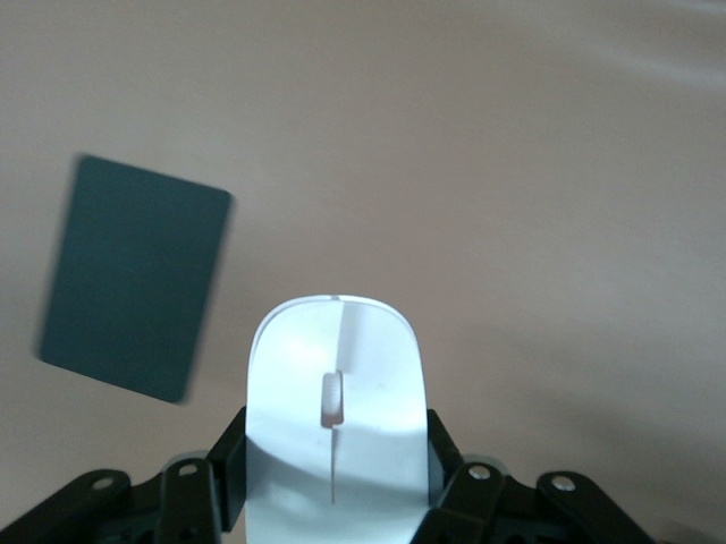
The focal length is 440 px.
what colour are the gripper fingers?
the gripper fingers are black.
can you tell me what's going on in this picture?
a black gripper has a white computer mouse between its fingers, above a plain pale surface with a dark rectangular pad on it.
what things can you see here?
white computer mouse, dark mouse pad, black gripper
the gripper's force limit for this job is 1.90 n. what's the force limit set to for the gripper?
the gripper's force limit is 1.90 n.
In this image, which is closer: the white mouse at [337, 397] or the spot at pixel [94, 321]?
The white mouse at [337, 397].
